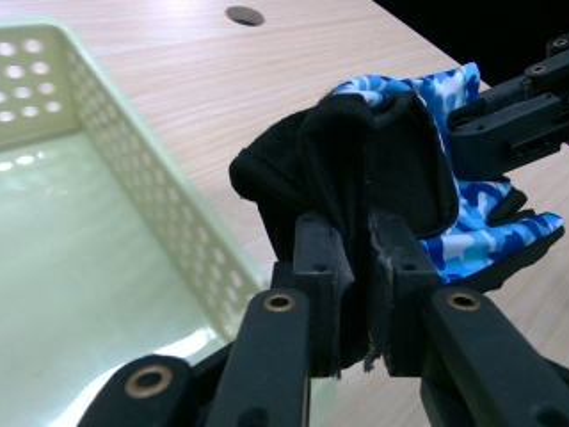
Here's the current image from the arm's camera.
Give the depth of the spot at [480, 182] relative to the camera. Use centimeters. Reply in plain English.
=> 14.5 cm, roughly.
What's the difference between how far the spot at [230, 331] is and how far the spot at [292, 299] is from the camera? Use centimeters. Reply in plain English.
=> 15.5 cm farther.
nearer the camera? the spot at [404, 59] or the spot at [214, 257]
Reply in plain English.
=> The spot at [214, 257], it seems.
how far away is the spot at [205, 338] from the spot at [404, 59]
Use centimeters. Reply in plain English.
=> 46.2 cm
